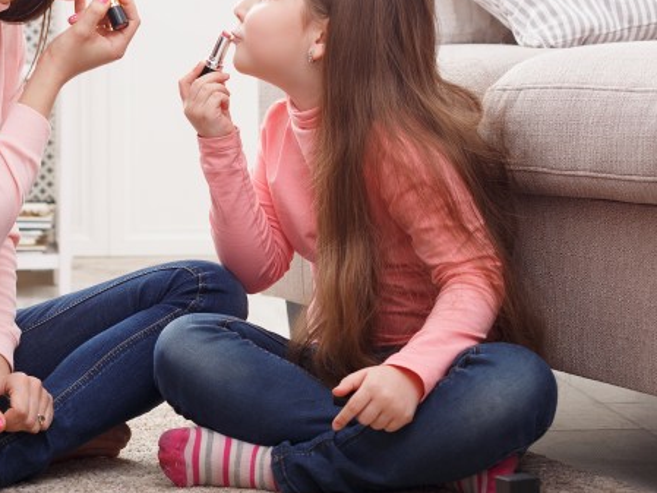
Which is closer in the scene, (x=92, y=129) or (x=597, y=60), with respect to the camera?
(x=597, y=60)

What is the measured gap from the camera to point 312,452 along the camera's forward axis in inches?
60.9

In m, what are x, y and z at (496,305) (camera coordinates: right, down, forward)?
(0.17, 0.06, 1.59)

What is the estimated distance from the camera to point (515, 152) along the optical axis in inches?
66.3

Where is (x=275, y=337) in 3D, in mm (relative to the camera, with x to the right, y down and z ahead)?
(-58, 98, 1657)

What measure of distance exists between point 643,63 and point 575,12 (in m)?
0.60

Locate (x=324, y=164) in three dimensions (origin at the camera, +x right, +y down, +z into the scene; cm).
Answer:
(0, -9, 163)

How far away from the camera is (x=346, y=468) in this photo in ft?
5.05

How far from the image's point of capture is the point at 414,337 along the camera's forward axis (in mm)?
1548

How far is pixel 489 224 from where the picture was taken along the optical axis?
1.64 meters

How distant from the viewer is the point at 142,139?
137 inches

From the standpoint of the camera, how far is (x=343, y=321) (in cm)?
161

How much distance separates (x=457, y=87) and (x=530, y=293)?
0.25 m

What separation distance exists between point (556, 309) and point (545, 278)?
0.04 metres

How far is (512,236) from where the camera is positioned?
67.3 inches

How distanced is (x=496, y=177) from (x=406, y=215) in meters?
0.14

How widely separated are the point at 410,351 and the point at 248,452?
0.67 feet

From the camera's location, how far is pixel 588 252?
5.41 feet

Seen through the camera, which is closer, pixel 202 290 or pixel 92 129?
pixel 202 290

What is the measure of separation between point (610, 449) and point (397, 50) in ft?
1.82
